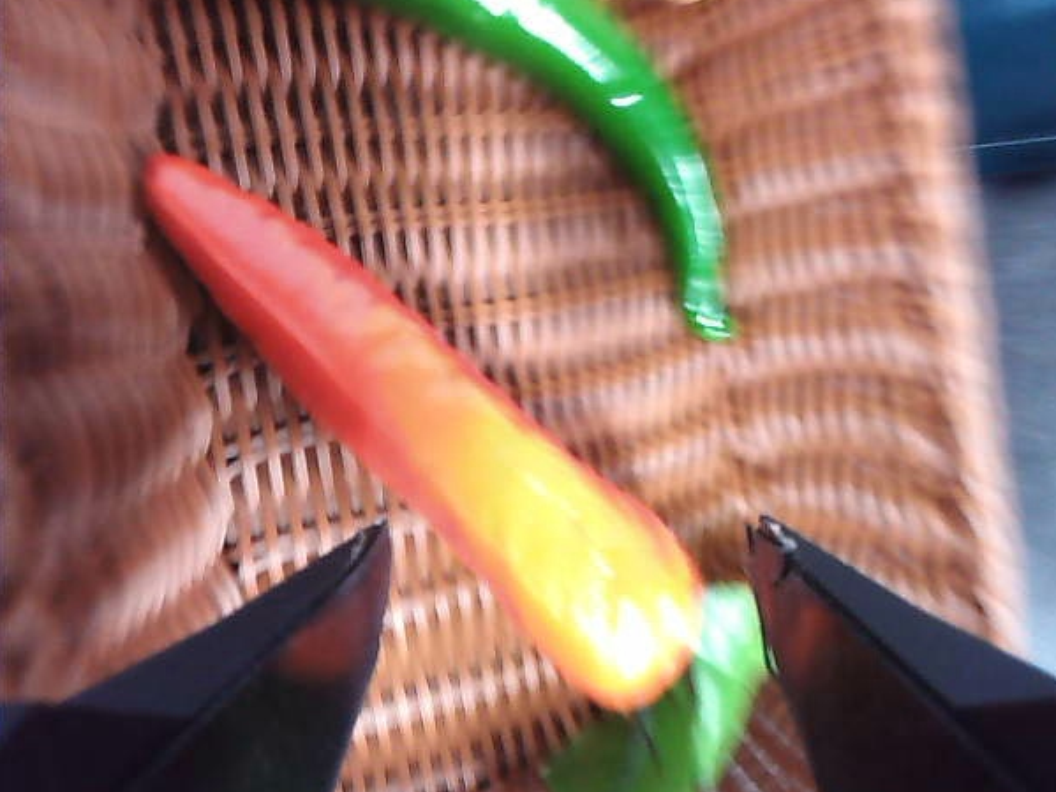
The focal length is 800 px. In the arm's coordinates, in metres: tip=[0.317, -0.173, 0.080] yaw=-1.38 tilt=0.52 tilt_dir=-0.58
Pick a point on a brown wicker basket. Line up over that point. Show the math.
Brown wicker basket: at (170, 484)
Spot straight below the gripper: (536, 527)
Error right in the picture ≈ -0.064 m
Error up in the picture ≈ 0.008 m
Picture right, in the arm's axes = (cos(yaw), sin(yaw)) = (cos(-1.38), sin(-1.38)) = (0.190, -0.982)
Picture up, in the arm's axes = (-sin(yaw), cos(yaw)) = (0.982, 0.190)
Move = error right × picture right + error up × picture up = -0.064 × (0.190, -0.982) + 0.008 × (0.982, 0.190) = (-0.004, 0.064) m
Goal = tip + move = (0.317, -0.173) + (-0.004, 0.064) = (0.313, -0.109) m
Distance to move = √((-0.004)² + 0.064²) = 0.064 m
Lined up to begin with (within 0.02 m)? 0.064 ≥ 0.02, so no
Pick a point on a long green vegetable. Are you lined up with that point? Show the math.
Long green vegetable: at (519, 11)
Spot straight below the gripper: (536, 527)
Error right in the picture ≈ 0.003 m
Error up in the picture ≈ 0.103 m
Picture right, in the arm's axes = (cos(yaw), sin(yaw)) = (cos(-1.38), sin(-1.38)) = (0.190, -0.982)
Picture up, in the arm's axes = (-sin(yaw), cos(yaw)) = (0.982, 0.190)
Move = error right × picture right + error up × picture up = 0.003 × (0.190, -0.982) + 0.103 × (0.982, 0.190) = (0.102, 0.017) m
Goal = tip + move = (0.317, -0.173) + (0.102, 0.017) = (0.419, -0.156) m
Distance to move = √(0.102² + 0.017²) = 0.103 m
Lined up (within 0.02 m)? 0.103 ≥ 0.02, so no
